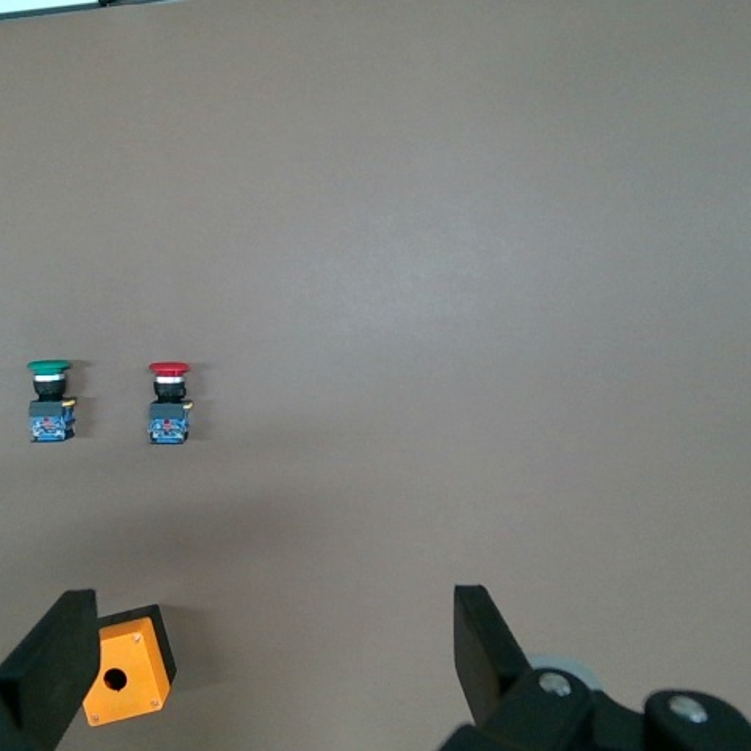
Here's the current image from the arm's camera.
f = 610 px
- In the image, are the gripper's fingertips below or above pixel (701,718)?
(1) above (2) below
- 1
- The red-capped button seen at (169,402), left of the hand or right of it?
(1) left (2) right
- 1
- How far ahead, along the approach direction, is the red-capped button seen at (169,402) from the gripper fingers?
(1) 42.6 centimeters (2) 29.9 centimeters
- 1
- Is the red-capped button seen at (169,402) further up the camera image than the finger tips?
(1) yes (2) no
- 1
